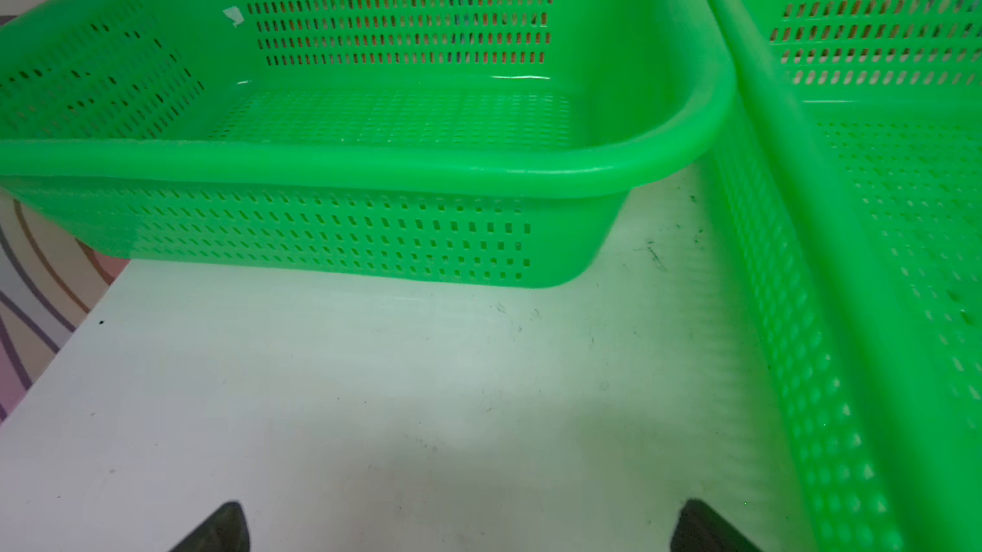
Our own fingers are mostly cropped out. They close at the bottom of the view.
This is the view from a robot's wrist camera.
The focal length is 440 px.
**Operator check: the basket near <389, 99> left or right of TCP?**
Left, as far as I can tell.

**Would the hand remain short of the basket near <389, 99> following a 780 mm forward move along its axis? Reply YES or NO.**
NO

